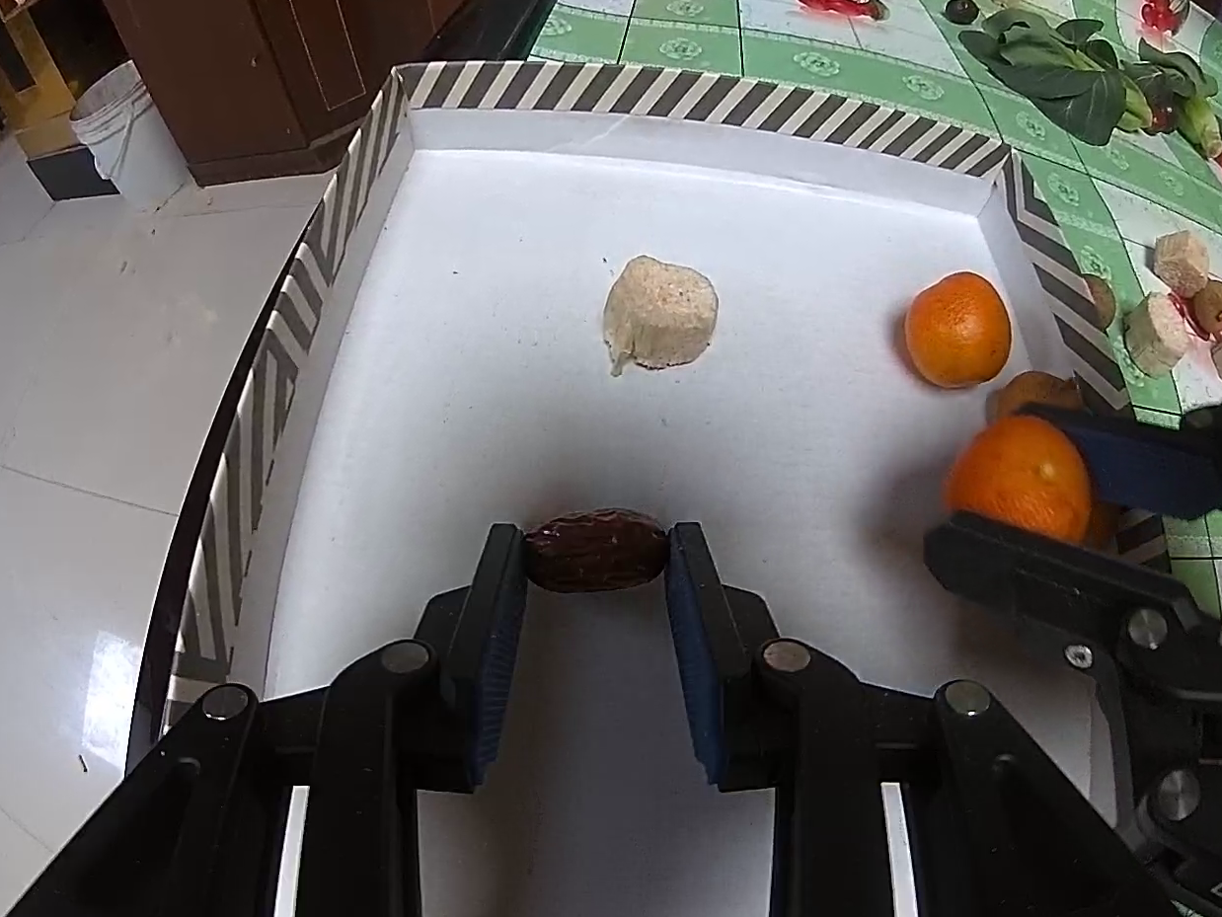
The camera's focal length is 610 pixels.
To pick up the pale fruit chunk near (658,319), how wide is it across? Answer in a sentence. My estimate is 30 mm.
